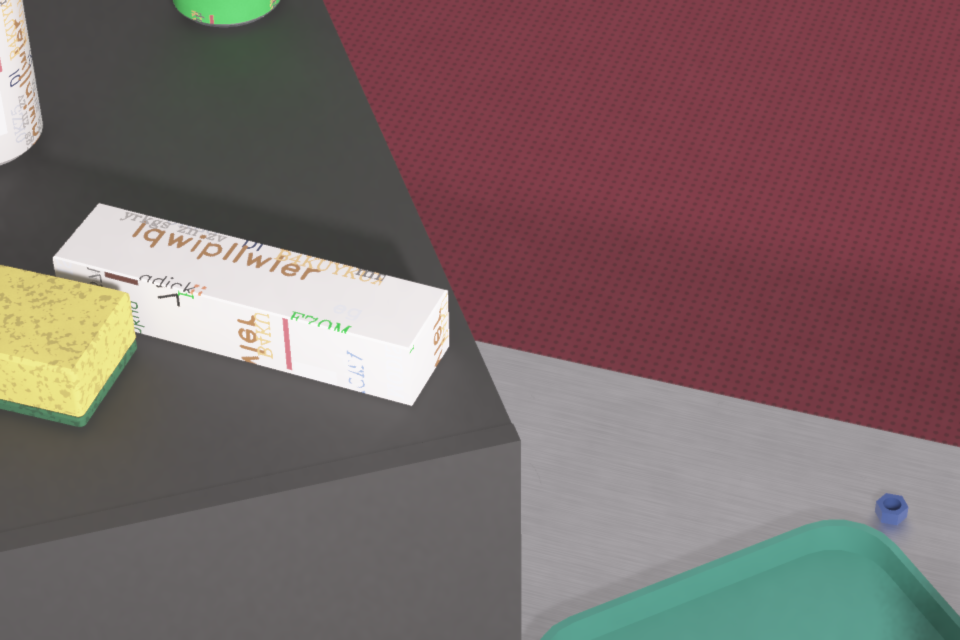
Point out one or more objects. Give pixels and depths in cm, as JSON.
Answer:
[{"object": "nut", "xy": [891, 514], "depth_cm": 162.6}]

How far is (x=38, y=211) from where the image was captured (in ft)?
4.232

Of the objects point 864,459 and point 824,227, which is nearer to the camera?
point 864,459

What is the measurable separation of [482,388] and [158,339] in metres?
0.169

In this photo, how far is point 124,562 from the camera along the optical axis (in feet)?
3.688

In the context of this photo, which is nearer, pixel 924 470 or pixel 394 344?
pixel 394 344

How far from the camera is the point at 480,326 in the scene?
3.019 m

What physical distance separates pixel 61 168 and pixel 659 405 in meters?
0.563

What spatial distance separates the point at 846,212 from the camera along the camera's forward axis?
3.184 metres

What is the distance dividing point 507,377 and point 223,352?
574mm

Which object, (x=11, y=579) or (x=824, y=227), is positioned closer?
(x=11, y=579)

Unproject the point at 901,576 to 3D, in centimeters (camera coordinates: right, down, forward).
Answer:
(27.9, 17.0, 157.6)

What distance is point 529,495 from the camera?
165.8cm

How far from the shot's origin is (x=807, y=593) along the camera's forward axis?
158.1 cm

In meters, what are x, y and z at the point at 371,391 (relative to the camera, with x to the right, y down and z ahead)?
(-0.053, 0.035, 1.173)

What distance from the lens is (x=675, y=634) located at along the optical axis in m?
1.555

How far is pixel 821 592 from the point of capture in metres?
1.581

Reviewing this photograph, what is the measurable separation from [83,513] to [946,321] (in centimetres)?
205.2
